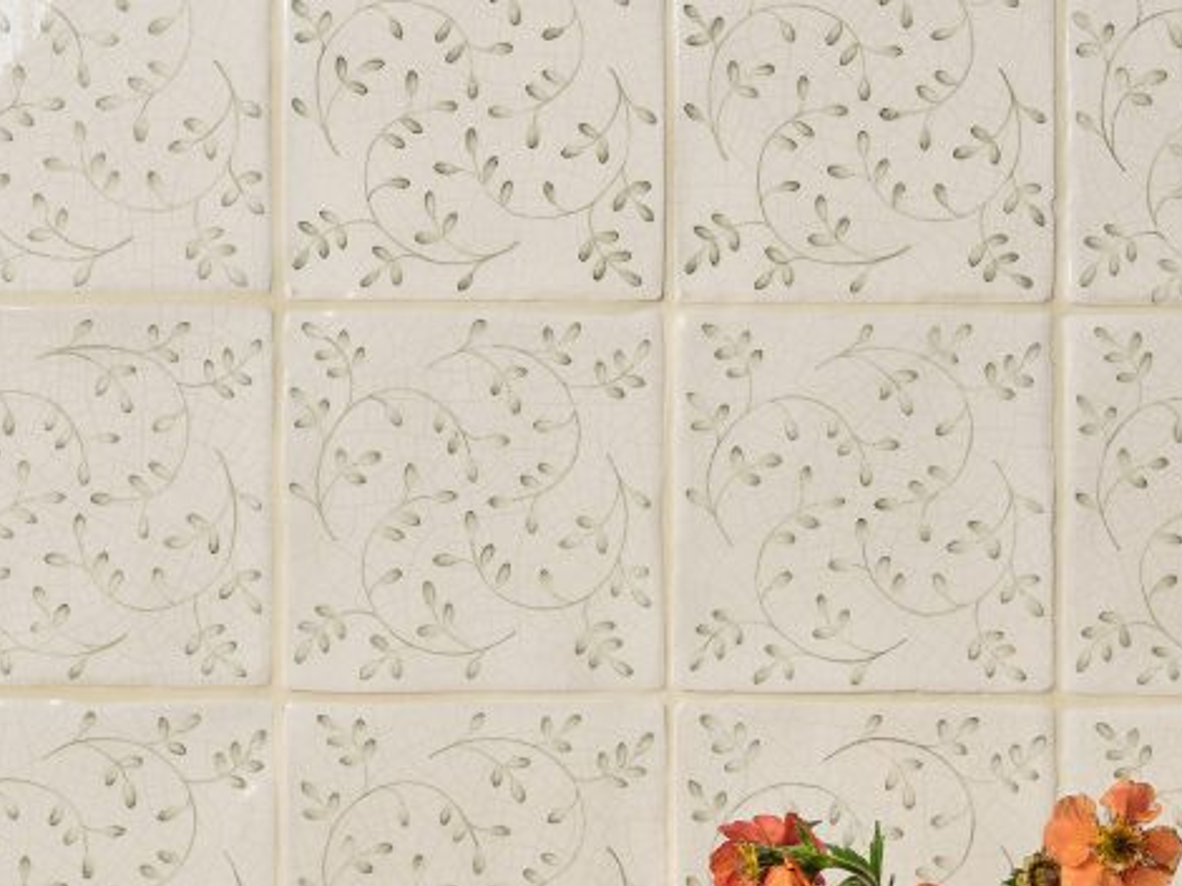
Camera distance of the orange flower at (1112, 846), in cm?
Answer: Around 113.0 cm.
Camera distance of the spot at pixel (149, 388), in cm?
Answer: Around 123.8 cm.
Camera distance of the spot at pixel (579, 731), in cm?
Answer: Around 123.9 cm.
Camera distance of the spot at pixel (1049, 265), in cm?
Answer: Around 123.3 cm.
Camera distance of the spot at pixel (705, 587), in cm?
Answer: Around 123.7 cm.
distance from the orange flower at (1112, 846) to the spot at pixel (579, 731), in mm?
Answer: ~206 mm
